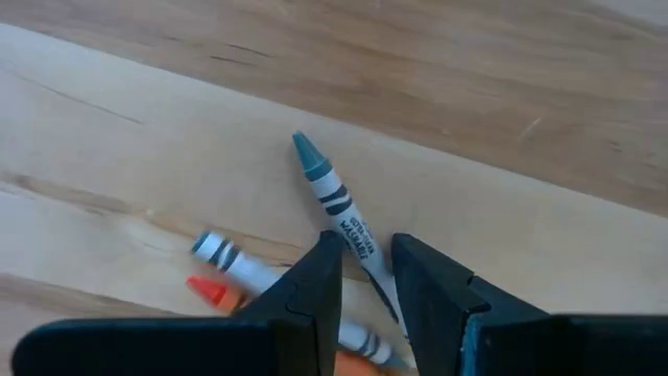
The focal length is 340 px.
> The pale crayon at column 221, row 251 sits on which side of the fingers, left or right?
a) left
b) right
a
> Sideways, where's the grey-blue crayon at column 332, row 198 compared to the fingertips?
1.3 centimetres to the left
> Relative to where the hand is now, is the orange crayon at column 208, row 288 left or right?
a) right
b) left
b
